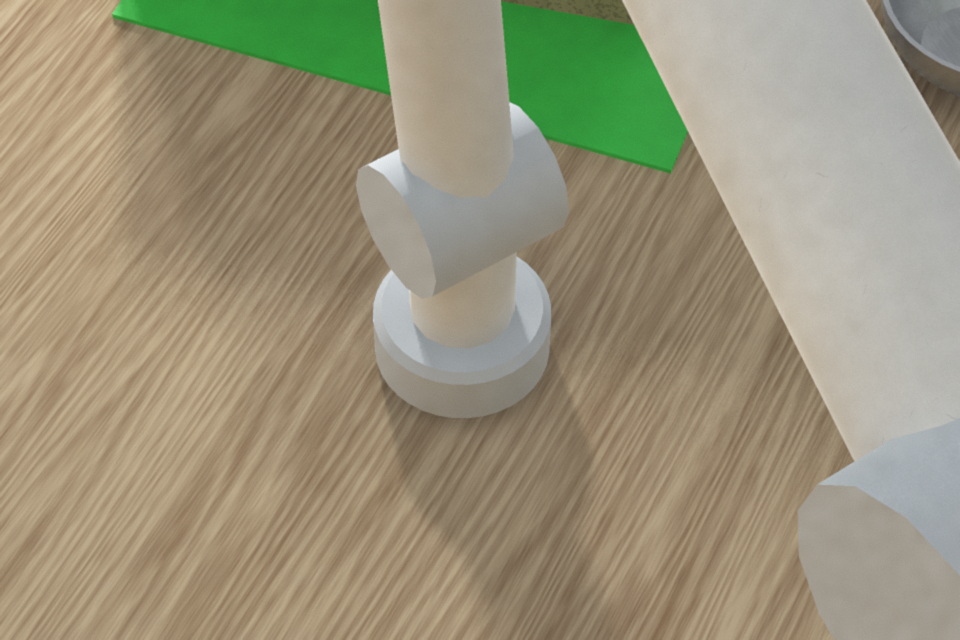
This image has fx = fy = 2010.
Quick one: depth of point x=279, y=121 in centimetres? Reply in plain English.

From the viewpoint of this photo, point x=279, y=121 is 103.1 cm away.

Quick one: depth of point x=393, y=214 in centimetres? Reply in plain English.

From the viewpoint of this photo, point x=393, y=214 is 83.6 cm away.

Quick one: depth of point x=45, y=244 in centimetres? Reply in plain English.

From the viewpoint of this photo, point x=45, y=244 is 98.2 cm away.

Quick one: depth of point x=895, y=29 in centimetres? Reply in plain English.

From the viewpoint of this photo, point x=895, y=29 is 101.4 cm away.

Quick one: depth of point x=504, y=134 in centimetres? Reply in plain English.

From the viewpoint of this photo, point x=504, y=134 is 81.5 cm away.

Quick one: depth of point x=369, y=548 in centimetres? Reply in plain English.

From the viewpoint of this photo, point x=369, y=548 is 88.2 cm away.

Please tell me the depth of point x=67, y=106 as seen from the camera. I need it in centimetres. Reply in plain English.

The range from the camera to point x=67, y=106 is 103.6 cm.

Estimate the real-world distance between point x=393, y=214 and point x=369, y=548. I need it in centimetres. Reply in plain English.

Measured point to point, point x=393, y=214 and point x=369, y=548 are 15.2 cm apart.

